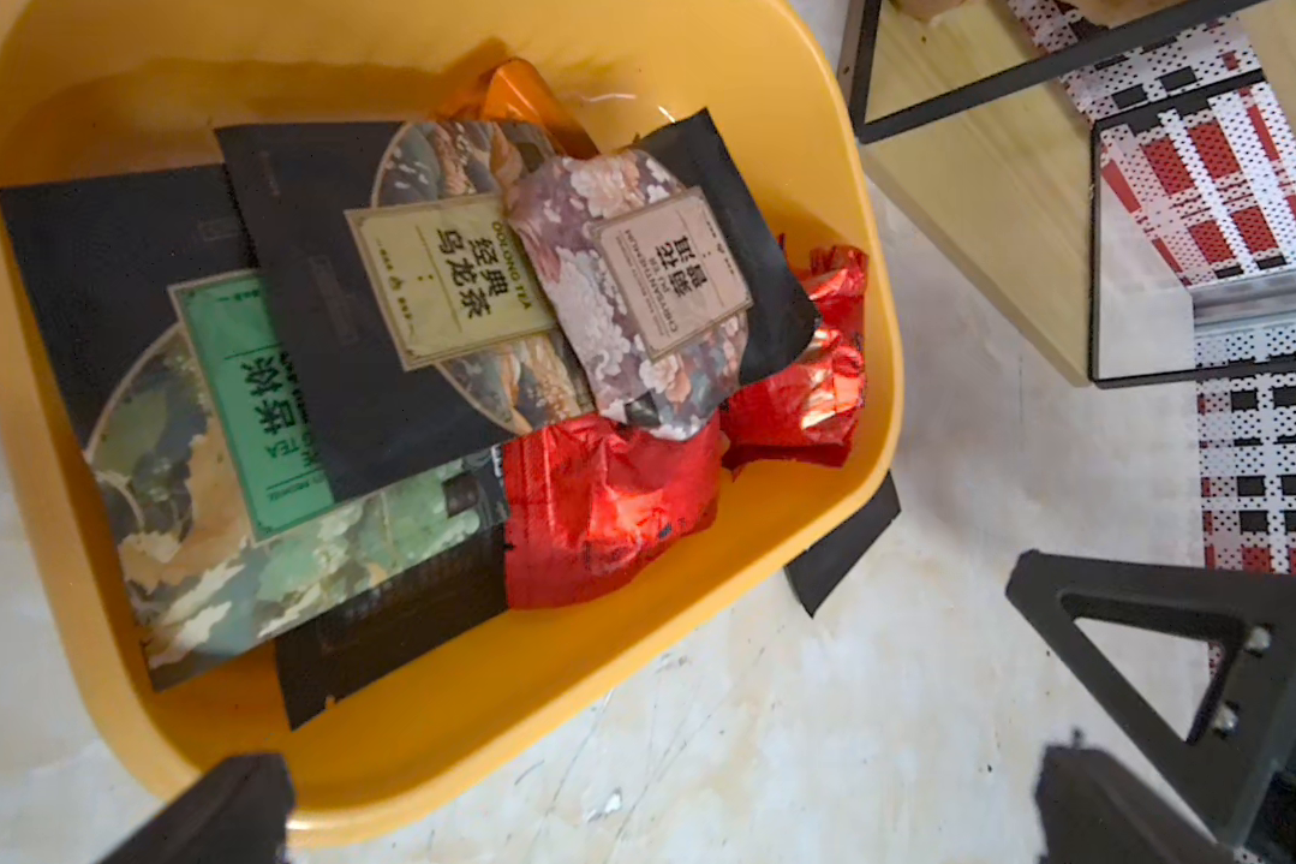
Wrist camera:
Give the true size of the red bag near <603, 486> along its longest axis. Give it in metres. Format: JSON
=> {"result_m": 0.059}
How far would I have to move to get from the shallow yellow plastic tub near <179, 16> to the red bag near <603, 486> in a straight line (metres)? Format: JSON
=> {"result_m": 0.139}
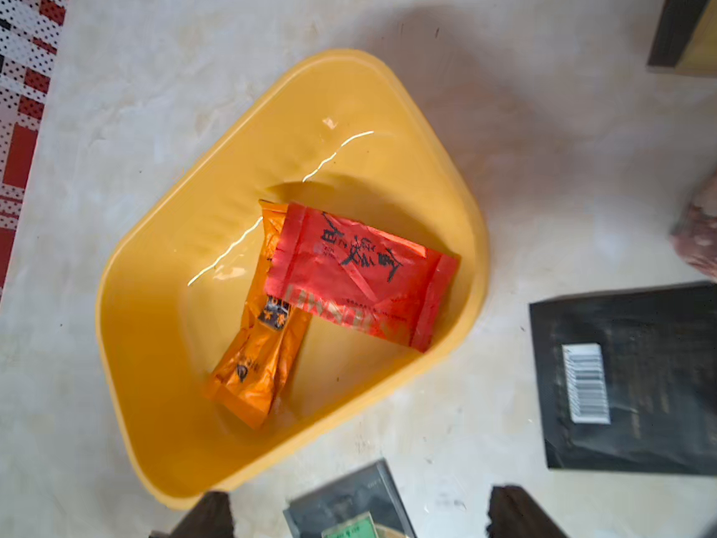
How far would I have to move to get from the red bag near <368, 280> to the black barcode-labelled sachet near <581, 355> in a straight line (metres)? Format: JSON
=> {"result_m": 0.115}
